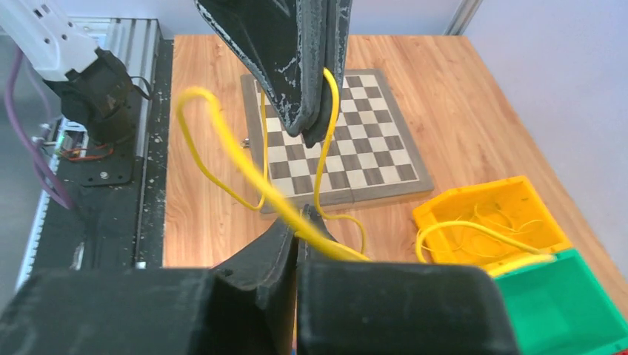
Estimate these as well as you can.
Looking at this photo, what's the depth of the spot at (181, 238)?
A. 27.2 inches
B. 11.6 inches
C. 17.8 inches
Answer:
C. 17.8 inches
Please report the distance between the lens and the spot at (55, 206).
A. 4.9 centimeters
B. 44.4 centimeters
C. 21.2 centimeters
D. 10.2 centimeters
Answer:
B. 44.4 centimeters
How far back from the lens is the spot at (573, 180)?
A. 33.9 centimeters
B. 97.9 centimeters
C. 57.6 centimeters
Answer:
C. 57.6 centimeters
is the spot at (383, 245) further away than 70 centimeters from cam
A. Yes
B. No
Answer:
B. No
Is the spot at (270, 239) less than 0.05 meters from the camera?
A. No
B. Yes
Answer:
A. No
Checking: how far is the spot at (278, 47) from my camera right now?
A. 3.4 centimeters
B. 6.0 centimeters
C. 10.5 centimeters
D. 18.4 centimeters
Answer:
C. 10.5 centimeters
